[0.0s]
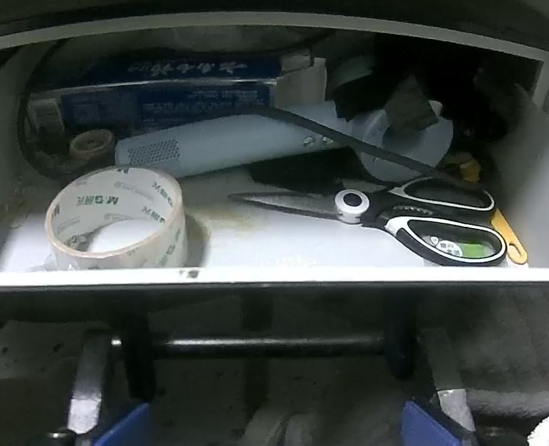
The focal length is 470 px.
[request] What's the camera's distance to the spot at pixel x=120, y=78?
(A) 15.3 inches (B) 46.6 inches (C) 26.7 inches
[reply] (A) 15.3 inches
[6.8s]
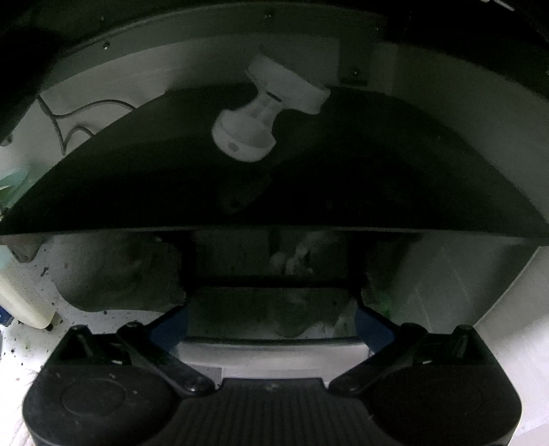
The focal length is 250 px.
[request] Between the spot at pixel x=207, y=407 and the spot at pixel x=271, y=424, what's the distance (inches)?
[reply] 0.6 inches
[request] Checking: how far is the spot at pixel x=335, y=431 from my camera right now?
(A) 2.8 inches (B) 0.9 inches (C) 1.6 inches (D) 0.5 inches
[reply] (C) 1.6 inches
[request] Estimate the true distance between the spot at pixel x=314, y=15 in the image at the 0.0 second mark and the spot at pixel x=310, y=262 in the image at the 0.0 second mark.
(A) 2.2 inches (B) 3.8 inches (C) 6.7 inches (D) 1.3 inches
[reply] (C) 6.7 inches
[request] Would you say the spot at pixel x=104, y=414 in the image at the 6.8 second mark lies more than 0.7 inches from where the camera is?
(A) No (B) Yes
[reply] (B) Yes
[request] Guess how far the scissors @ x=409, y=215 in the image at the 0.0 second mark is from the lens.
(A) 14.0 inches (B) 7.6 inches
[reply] (A) 14.0 inches
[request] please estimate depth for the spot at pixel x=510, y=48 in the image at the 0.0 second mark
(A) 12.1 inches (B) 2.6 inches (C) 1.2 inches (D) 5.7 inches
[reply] (A) 12.1 inches
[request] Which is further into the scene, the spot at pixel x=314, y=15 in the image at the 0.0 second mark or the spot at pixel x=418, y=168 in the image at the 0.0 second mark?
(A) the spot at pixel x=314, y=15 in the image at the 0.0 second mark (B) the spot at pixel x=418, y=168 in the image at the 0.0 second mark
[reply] (B) the spot at pixel x=418, y=168 in the image at the 0.0 second mark
